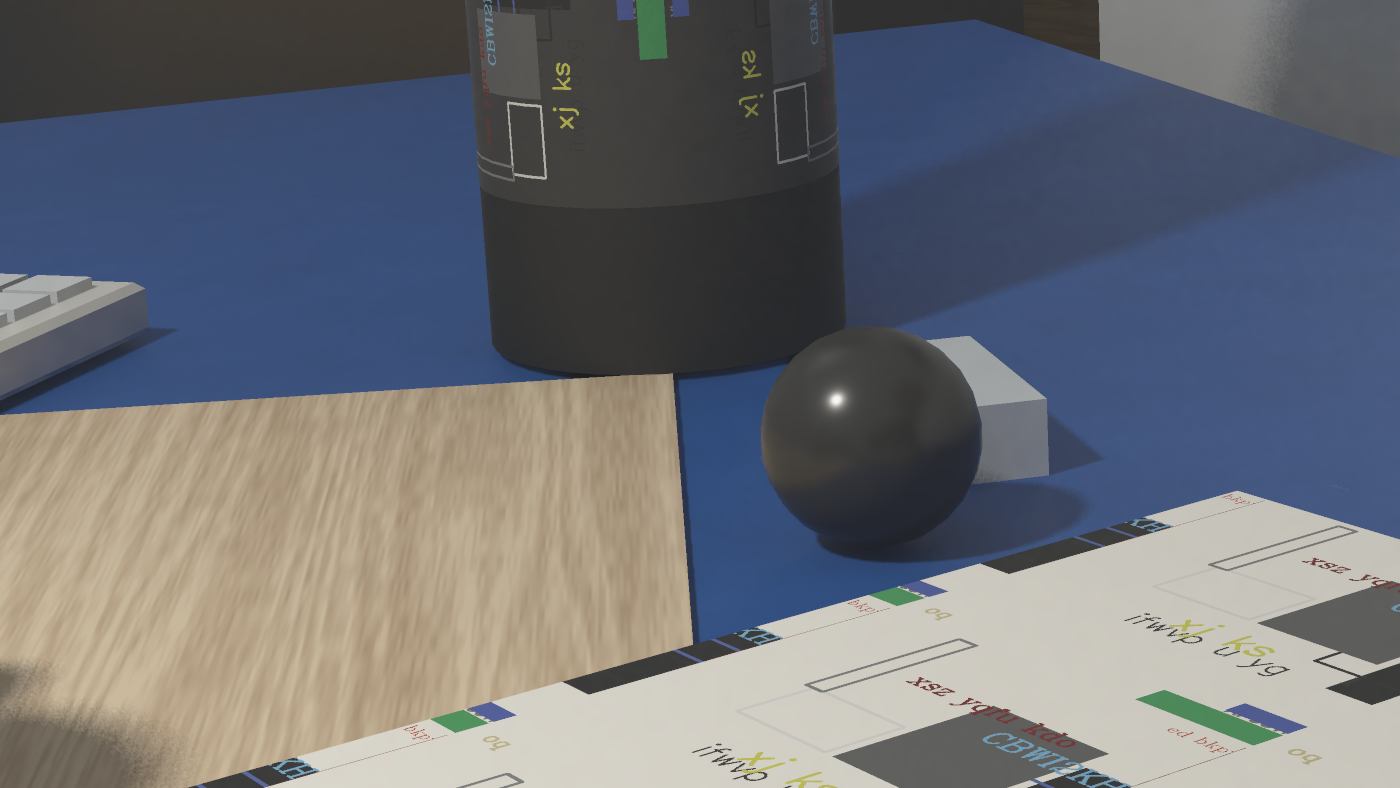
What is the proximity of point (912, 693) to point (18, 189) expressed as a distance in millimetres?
639

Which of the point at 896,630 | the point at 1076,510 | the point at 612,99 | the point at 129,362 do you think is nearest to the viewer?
the point at 896,630

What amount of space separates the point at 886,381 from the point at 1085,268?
24.9 centimetres

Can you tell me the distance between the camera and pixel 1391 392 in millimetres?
701

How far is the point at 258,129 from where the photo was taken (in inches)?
43.75

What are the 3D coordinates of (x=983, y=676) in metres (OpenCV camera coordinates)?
(0.041, 0.040, 0.455)

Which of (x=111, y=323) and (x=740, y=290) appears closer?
(x=740, y=290)

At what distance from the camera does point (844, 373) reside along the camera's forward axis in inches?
23.49

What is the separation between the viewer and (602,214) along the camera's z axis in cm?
73.8

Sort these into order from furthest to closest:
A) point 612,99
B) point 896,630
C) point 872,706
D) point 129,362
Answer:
point 129,362 → point 612,99 → point 896,630 → point 872,706

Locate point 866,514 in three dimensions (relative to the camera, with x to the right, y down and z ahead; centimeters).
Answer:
(3.1, 2.3, 59.8)

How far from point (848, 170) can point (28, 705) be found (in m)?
0.473

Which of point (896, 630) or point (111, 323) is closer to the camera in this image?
point (896, 630)

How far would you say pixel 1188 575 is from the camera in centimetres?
49.3

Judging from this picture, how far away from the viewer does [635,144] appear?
0.731 meters

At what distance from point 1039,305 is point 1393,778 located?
39.3cm

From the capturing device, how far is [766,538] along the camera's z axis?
62.6cm

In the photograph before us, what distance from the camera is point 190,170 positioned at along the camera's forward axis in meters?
1.043

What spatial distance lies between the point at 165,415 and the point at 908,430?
0.711ft

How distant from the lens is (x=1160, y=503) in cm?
63.3

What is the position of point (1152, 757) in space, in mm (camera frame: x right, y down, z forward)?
(60, 48, 422)

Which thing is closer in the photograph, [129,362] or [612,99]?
[612,99]

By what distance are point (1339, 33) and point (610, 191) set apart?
44.0 cm
